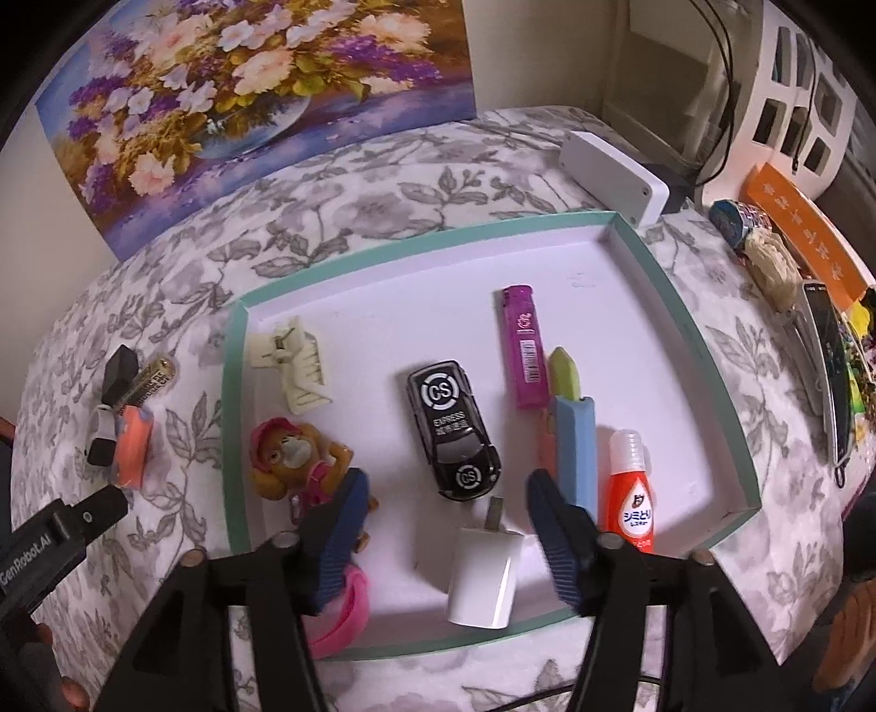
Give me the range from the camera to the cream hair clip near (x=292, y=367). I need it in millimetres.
About 164 millimetres
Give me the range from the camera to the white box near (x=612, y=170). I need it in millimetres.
About 214 millimetres
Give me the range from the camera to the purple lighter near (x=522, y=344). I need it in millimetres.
About 183 millimetres
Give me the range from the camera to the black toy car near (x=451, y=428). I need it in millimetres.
About 150 millimetres
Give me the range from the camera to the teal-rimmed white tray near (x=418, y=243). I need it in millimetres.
About 202 millimetres
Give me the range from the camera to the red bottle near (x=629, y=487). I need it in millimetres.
About 140 millimetres
